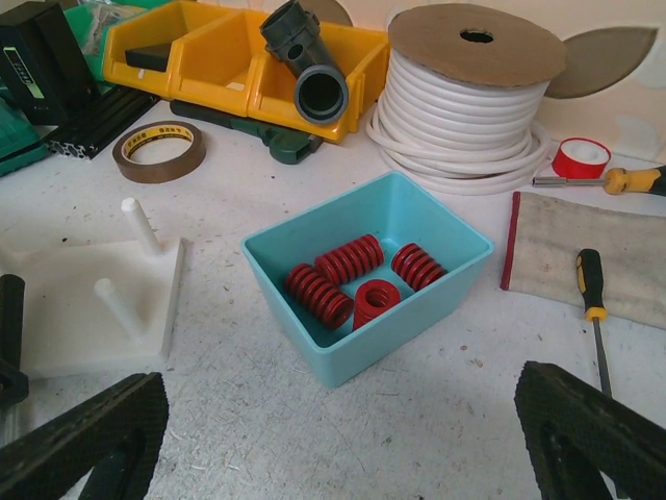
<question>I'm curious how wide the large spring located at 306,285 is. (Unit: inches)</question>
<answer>I'd put it at 1.0 in.</answer>
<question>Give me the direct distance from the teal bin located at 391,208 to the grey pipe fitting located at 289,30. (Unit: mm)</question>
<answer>231 mm or so.</answer>
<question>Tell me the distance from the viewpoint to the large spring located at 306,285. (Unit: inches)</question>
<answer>Around 12.0 in.</answer>
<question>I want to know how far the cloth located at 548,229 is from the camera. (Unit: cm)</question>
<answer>About 36.4 cm from the camera.</answer>
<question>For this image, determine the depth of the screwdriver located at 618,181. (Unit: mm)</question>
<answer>The depth is 400 mm.</answer>
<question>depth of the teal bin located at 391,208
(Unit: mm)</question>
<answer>352 mm, roughly.</answer>
